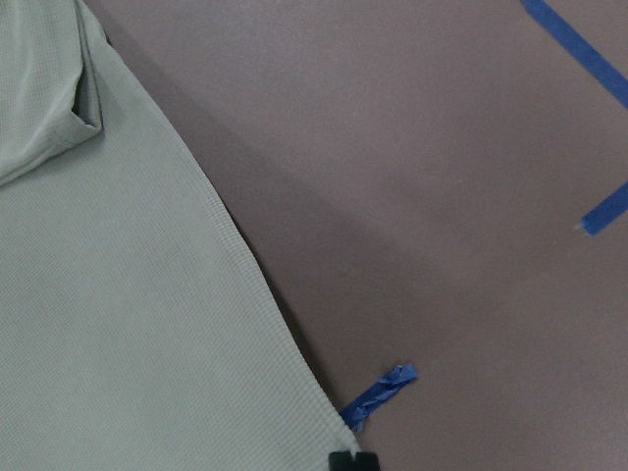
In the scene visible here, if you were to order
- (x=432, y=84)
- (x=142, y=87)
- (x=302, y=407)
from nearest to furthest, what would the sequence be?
(x=302, y=407)
(x=432, y=84)
(x=142, y=87)

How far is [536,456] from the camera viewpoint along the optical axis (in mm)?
209

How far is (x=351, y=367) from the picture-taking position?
9.00 inches

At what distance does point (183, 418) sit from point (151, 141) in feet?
0.50

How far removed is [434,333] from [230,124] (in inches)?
6.20

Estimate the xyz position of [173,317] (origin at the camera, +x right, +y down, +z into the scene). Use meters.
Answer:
(-0.077, 0.045, 0.245)

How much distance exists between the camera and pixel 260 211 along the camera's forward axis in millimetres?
247

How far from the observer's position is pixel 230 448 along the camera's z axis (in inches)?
8.55

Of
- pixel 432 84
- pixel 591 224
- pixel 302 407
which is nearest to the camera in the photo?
pixel 302 407

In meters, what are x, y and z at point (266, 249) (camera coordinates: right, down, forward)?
(-0.026, 0.008, 0.244)

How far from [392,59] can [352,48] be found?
23 mm

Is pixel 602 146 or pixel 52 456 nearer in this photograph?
pixel 602 146

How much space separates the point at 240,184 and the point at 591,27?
19.6 centimetres

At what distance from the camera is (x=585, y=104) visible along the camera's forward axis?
22.3cm

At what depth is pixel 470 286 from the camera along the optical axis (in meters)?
0.22

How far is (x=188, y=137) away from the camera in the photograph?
10.20 inches

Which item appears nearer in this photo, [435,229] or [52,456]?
[435,229]

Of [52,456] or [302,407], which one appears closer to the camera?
[302,407]

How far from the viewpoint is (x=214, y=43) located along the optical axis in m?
0.27

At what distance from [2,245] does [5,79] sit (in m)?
0.10

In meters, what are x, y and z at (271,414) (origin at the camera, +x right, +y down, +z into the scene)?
(-0.020, 0.082, 0.207)

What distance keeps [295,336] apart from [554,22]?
0.683 ft

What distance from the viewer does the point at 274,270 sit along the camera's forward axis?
0.24m
